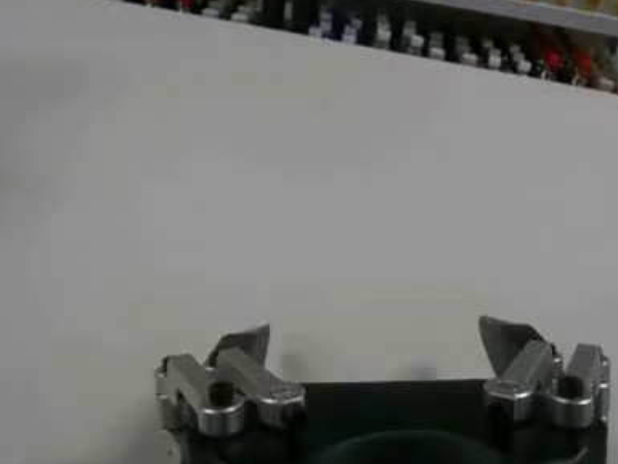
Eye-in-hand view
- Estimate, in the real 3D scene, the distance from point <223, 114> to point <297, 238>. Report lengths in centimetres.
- 15.2 centimetres.
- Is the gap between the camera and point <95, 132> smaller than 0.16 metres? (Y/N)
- N.
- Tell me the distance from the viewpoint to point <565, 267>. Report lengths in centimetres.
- 31.1 centimetres.
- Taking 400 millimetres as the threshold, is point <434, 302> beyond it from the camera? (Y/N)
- N.
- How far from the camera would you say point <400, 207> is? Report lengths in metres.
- 0.342 metres.
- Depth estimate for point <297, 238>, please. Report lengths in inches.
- 12.1 inches.
